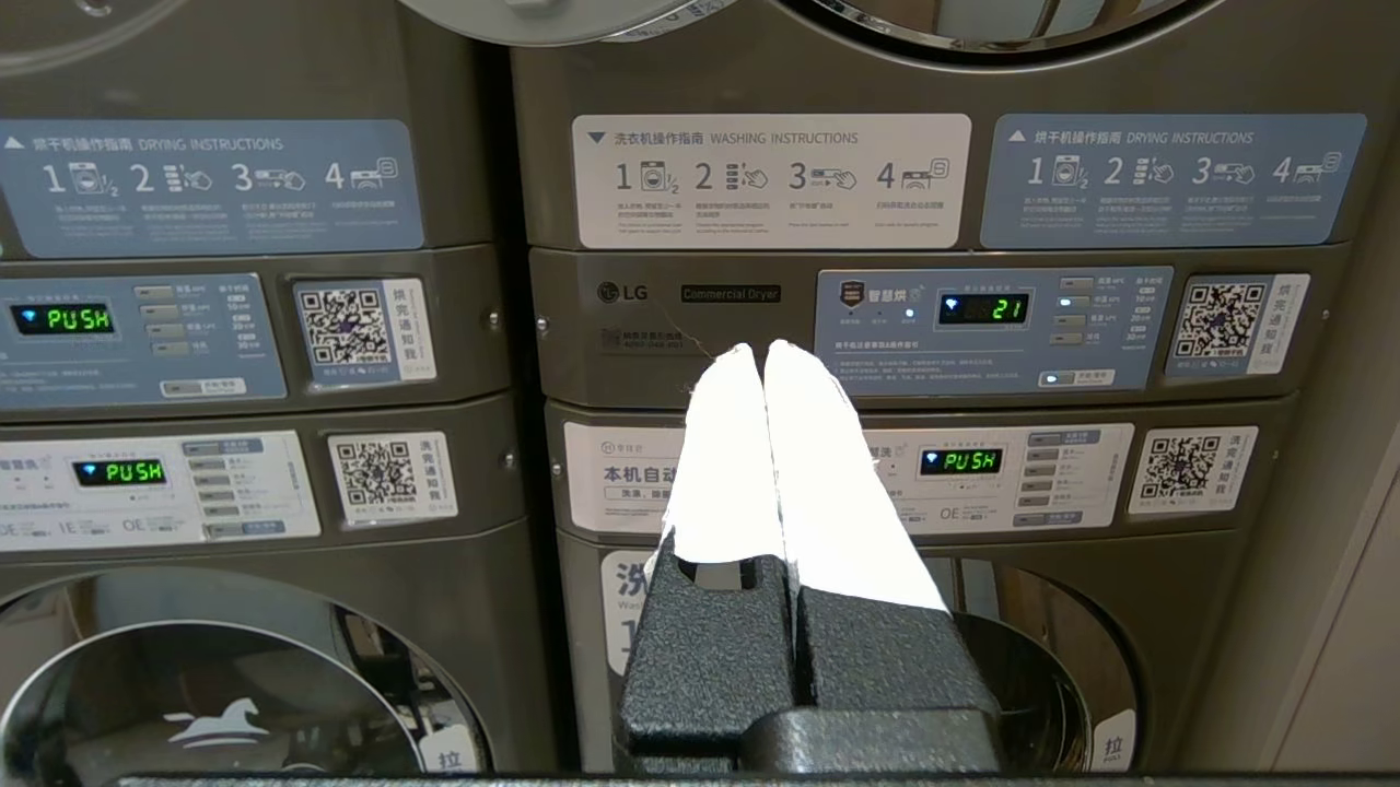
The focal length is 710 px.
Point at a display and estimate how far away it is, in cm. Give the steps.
Location: (965, 309)
Edges: (939, 309), (1028, 308)
Size in the image = sqrt((1028 - 939)**2 + (309 - 308)**2) = 89 px
Physical size ~ 7.0 cm
Depth = focal length * physical size / size in the image = 710 * 7.0 / 89 = 55.8 cm
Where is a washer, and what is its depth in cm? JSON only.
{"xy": [269, 577], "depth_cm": 63.4}
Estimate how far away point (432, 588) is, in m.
0.661
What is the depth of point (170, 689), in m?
0.689
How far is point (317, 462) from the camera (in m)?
0.598
